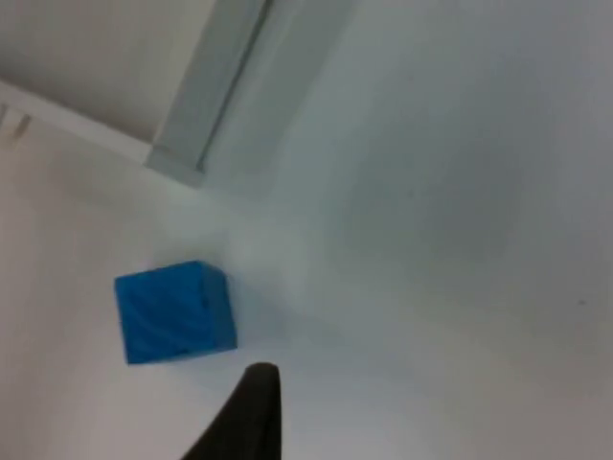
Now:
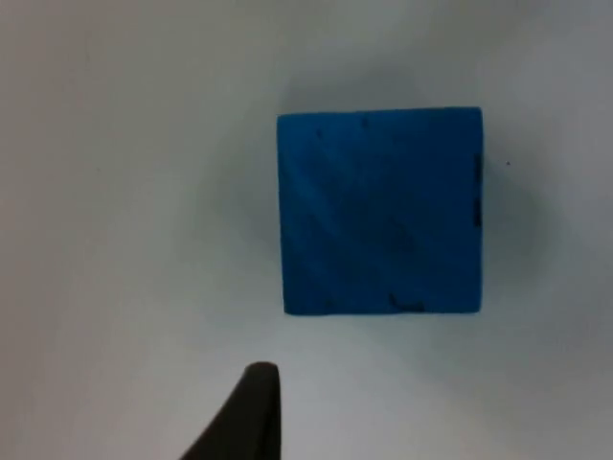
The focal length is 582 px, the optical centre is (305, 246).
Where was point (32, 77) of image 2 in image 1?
[21, 285]
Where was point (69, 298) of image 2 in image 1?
[39, 396]
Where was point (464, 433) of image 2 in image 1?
hidden
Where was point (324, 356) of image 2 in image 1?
[176, 406]
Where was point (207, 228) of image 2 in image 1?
[108, 345]
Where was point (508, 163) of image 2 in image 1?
[258, 284]
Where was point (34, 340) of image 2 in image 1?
[22, 423]
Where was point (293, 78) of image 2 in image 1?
[146, 262]
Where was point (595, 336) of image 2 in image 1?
[321, 369]
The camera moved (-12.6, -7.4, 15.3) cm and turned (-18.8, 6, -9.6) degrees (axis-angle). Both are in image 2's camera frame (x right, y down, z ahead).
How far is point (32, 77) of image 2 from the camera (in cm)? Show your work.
Match in image 1: (21, 285)
Lens distortion: small
Without the rotation = (21, 285) rotated by (18.8, -6, 9.6) degrees = (-61, 27)
Disparity in x = -61 - 32 = -93 px
Pixels from centre = -61 - 305 = -366 px
Depth = (focal length * move right - pixels from centre * move ahead) / disparity = (582 * (-12.6) - (-366) * 15.3) / (-93) = (-7333.2 - (-5599.8)) / (-93) = -1733.4 / (-93) = 18.6 cm
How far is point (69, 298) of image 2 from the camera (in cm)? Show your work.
Match in image 1: (39, 396)
Lens distortion: small
Without the rotation = (39, 396) rotated by (18.8, -6, 9.6) degrees = (-39, 152)
Disparity in y = 152 - 298 = -146 px
Pixels from centre = 152 - 246 = -94 px
Depth = (focal length * move down - pixels from centre * move ahead) / disparity = (582 * (-7.4) - (-94) * 15.3) / (-146) = (-4306.8 - (-1438.2)) / (-146) = -2868.6 / (-146) = 19.6 cm
